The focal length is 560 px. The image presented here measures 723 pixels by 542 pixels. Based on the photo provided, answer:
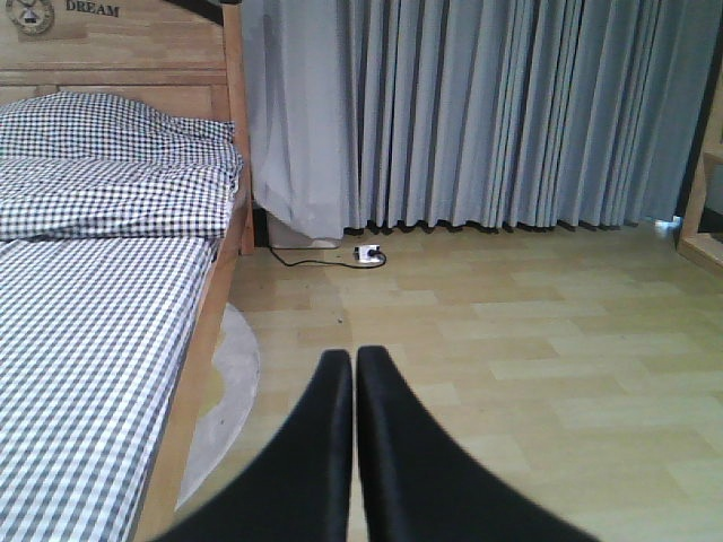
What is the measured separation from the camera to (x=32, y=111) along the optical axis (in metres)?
1.99

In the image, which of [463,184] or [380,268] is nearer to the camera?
[380,268]

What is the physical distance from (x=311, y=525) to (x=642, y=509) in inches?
59.27

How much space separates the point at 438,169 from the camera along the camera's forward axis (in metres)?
2.56

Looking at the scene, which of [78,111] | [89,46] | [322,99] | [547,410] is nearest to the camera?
[547,410]

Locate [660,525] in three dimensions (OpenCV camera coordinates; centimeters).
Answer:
(68.5, 61.7, 124.4)

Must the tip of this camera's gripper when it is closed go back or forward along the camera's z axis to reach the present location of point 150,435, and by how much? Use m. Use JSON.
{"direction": "forward", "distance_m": 0.679}

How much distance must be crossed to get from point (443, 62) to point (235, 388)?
5.700 ft

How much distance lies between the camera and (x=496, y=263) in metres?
2.33

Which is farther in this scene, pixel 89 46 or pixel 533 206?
pixel 533 206

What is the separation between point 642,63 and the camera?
2605 mm

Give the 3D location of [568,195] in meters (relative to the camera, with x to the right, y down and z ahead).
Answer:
(1.033, -0.239, 2.654)

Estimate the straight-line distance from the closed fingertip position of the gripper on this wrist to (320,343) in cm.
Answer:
163.8

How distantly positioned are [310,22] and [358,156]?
58.6 cm

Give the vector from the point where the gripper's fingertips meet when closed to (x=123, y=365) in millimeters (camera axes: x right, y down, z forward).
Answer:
(-344, 151, 737)

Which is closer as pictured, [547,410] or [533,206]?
[547,410]

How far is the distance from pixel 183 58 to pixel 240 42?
229mm

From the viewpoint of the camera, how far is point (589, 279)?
2.20 metres

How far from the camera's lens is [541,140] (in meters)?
2.52

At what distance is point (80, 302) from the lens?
1.01 m

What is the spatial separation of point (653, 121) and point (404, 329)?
5.856 feet

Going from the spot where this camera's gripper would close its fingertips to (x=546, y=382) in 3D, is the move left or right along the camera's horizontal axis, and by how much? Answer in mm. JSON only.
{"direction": "right", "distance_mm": 550}

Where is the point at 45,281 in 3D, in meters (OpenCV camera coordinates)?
(-0.584, 0.068, 1.085)

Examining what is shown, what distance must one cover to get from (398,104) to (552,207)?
87.1 cm

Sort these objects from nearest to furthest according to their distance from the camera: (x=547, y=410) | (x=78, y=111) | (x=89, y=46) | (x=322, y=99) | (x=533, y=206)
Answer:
1. (x=547, y=410)
2. (x=78, y=111)
3. (x=89, y=46)
4. (x=322, y=99)
5. (x=533, y=206)

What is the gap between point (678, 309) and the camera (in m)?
2.14

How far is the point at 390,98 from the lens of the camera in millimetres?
2531
